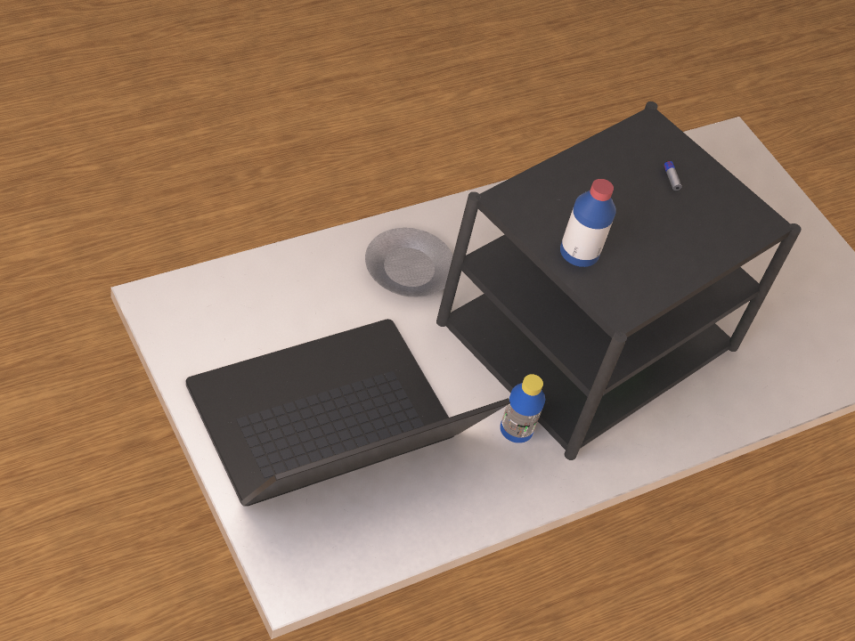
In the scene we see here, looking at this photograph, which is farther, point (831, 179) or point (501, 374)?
point (831, 179)

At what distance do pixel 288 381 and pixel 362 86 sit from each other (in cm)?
197.0

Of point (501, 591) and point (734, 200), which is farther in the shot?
point (501, 591)

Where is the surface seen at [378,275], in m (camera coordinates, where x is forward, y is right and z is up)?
(2.334, -0.082, 0.074)

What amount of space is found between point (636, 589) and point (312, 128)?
155.2 centimetres

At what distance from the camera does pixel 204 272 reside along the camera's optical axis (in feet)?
7.54

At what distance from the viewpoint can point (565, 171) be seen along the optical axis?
2143 mm

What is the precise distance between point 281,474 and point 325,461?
0.06 metres

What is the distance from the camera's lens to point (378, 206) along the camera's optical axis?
3.71 m

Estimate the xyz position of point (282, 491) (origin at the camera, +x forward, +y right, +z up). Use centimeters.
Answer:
(203.3, -20.8, -24.7)

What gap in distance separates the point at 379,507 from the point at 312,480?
11.7 cm

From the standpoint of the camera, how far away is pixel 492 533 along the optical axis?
6.804ft

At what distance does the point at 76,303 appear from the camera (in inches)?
132.39

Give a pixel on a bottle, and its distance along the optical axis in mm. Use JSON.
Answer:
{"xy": [523, 409], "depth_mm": 2117}

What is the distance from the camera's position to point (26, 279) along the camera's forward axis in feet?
11.10

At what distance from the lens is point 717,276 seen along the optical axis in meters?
2.05

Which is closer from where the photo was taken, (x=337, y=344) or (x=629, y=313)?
(x=629, y=313)

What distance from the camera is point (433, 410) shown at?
218.1 centimetres
